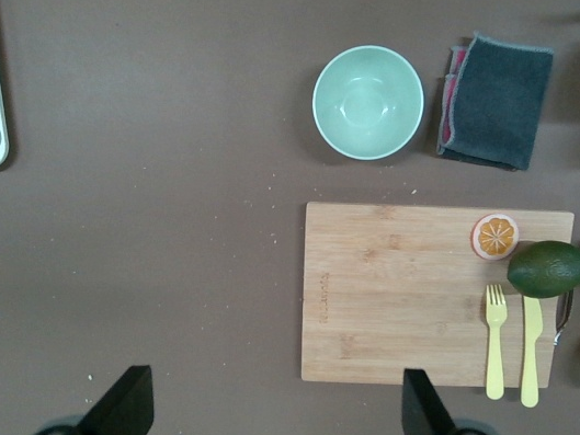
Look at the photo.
- How far is the spot at pixel (x=113, y=75) from me, looking through this camera? [centimeters] Roughly is fine. Write numbers in words.
- Fifty-two centimetres
- Please identify which of the spot at pixel (x=412, y=130) and the spot at pixel (x=34, y=119) is nearest the camera.
- The spot at pixel (x=412, y=130)
- What's the depth of the spot at pixel (x=480, y=262) in this frame? [centimeters] Roughly is fine. Write numbers in words.
- Fifty-one centimetres
- In this photo, does the spot at pixel (x=482, y=247) lie less than 100 centimetres from the point the shot was taken from? Answer yes or no.
- Yes
- Range to the spot at pixel (x=570, y=354)? [centimeters] Roughly is fine. Write numbers in words.
- Fifty-four centimetres
- Tell me the distance from the camera to the spot at pixel (x=302, y=48). [centimeters] Roughly is fine. Write numbers in words.
- Fifty centimetres
